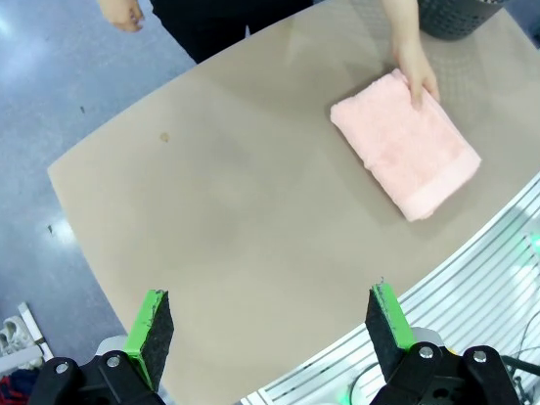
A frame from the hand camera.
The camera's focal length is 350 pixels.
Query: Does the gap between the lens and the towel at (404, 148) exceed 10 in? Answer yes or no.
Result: yes
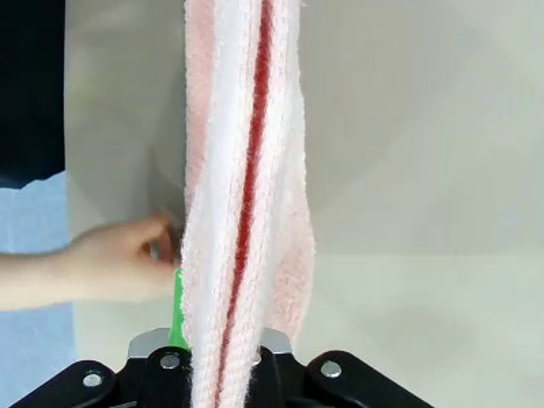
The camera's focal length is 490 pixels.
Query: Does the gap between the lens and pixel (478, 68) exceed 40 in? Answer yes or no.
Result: no
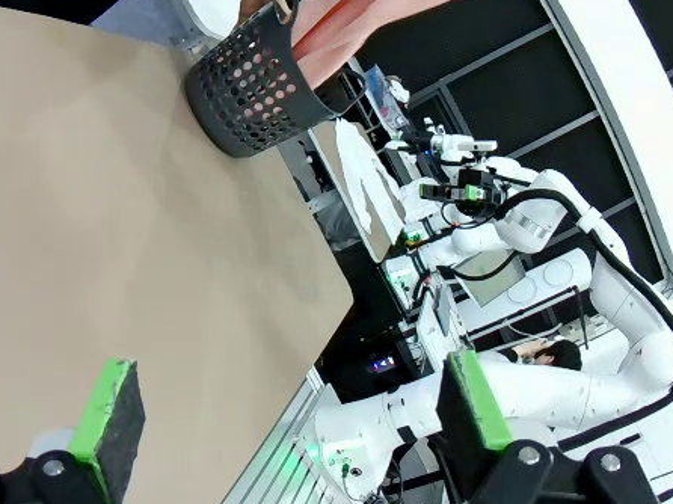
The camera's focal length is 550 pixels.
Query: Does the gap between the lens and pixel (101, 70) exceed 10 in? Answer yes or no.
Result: yes
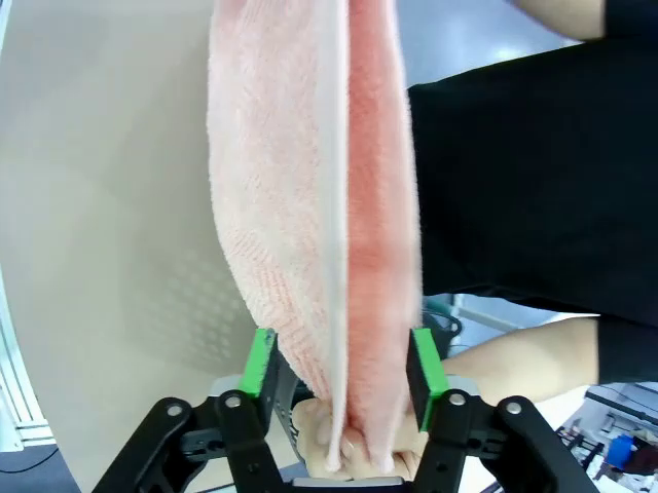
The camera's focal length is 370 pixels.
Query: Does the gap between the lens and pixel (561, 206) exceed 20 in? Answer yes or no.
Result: no
